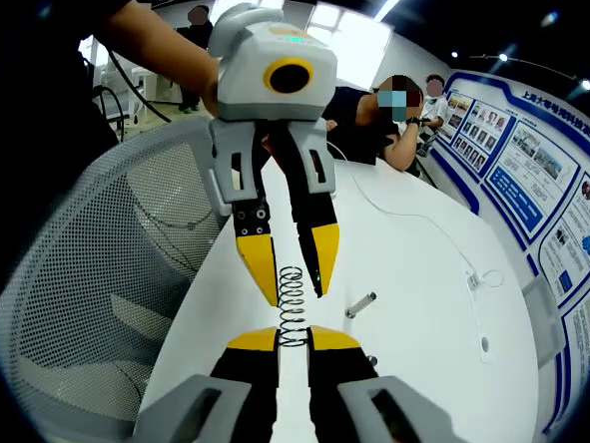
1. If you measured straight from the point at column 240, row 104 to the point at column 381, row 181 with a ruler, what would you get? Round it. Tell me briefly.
Best guess: 59 cm.
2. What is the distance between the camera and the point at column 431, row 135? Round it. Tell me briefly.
Depth: 203 cm.
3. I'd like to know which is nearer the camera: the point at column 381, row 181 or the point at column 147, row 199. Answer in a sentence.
It looks like the point at column 147, row 199 is nearer.
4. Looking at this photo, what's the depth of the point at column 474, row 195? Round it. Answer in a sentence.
That's 206 cm.
